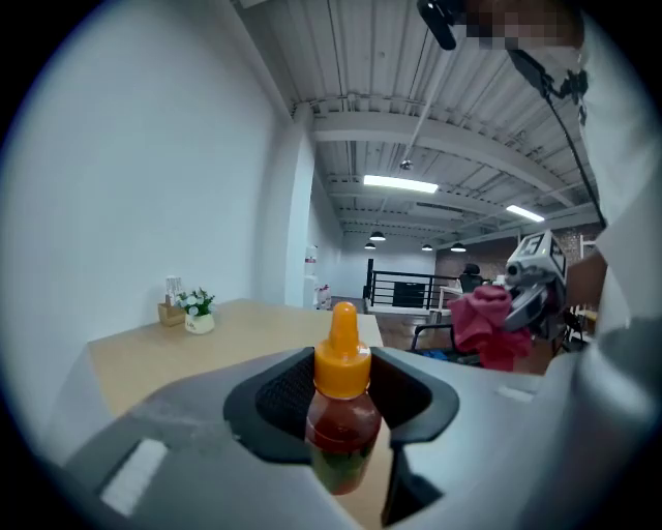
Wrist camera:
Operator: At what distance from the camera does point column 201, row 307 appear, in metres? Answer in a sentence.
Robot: Point column 201, row 307 appears at a camera distance of 0.492 metres.
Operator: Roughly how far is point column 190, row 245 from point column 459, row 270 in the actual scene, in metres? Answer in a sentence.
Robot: The direct distance between point column 190, row 245 and point column 459, row 270 works out to 6.138 metres.
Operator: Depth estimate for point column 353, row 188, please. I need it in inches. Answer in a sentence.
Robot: The z-distance from the camera to point column 353, row 188 is 126.5 inches.
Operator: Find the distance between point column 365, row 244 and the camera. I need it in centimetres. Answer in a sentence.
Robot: In this image, the depth of point column 365, row 244 is roughly 458.4 centimetres.
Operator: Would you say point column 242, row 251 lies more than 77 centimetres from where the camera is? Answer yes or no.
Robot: Yes.
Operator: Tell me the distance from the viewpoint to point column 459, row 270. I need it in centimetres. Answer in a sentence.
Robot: Seen from the camera, point column 459, row 270 lies at a depth of 432.0 centimetres.
